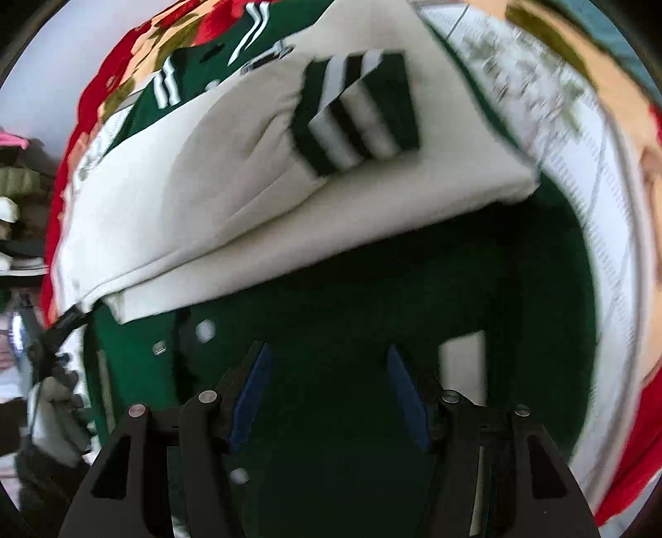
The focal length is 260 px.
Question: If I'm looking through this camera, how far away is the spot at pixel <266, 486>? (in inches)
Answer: Roughly 5 in

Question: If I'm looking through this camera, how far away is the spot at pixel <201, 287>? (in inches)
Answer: Roughly 6 in

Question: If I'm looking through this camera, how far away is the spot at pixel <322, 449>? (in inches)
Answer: Roughly 5 in

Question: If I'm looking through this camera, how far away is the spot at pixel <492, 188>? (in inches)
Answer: Roughly 5 in

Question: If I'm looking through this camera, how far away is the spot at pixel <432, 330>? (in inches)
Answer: Roughly 5 in

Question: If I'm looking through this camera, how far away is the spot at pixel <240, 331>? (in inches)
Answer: Roughly 6 in

